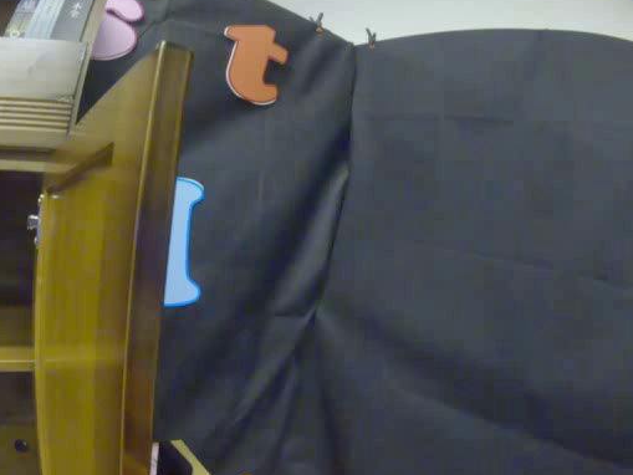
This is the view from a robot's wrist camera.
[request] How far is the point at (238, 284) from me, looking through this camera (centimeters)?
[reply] ~89.0 cm
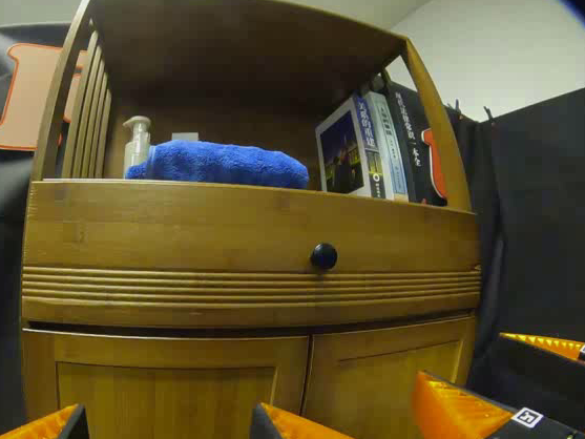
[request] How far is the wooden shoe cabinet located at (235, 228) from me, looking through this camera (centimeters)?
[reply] ~28.7 cm
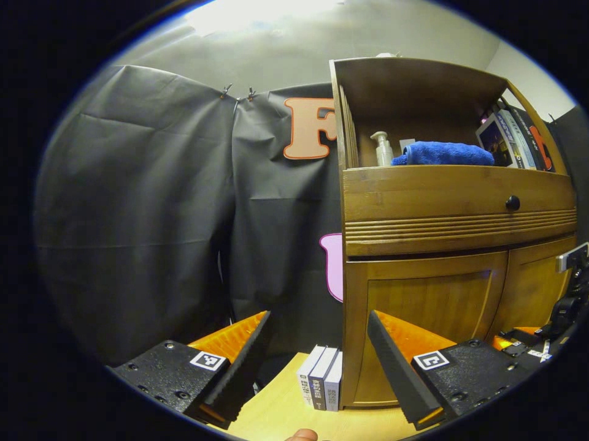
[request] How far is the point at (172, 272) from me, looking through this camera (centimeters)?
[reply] ~39.8 cm
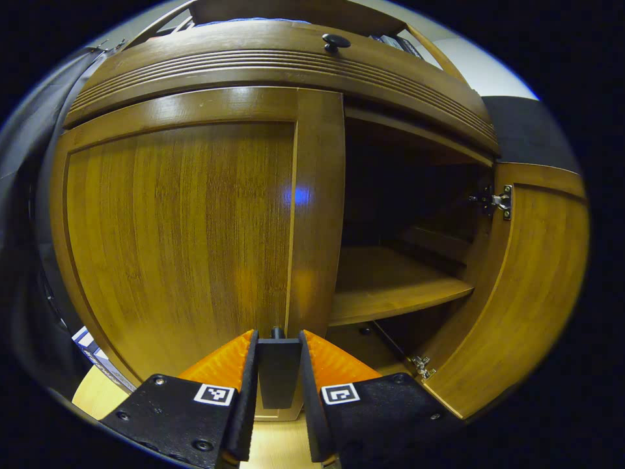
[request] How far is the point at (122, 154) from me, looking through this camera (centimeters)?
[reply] ~9.2 cm
